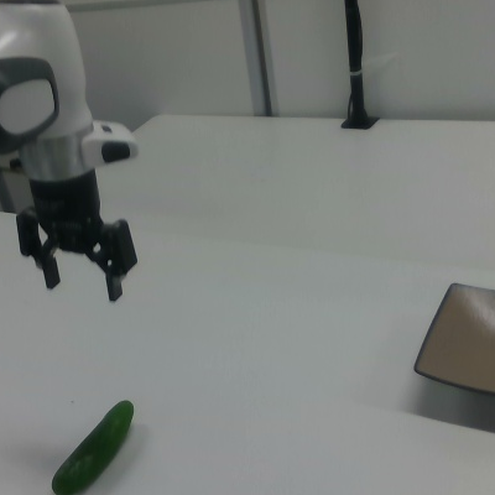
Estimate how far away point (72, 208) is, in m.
0.84
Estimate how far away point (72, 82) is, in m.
0.77
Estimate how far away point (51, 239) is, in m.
0.89
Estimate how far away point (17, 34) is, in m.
0.72
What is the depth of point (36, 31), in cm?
72.8
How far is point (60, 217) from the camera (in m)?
0.84
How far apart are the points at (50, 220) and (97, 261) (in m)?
0.07
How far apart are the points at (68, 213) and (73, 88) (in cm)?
14.0
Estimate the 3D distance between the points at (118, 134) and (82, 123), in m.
0.05
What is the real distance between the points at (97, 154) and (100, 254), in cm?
12.4
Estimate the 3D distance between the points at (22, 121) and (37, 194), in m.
0.13
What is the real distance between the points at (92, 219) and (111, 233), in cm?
3.0
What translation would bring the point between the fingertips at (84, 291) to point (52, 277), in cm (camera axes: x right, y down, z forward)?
-4.2, -1.7, 0.8
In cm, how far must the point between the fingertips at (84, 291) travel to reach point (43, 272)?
5.6
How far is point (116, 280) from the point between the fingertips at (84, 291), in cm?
6.4
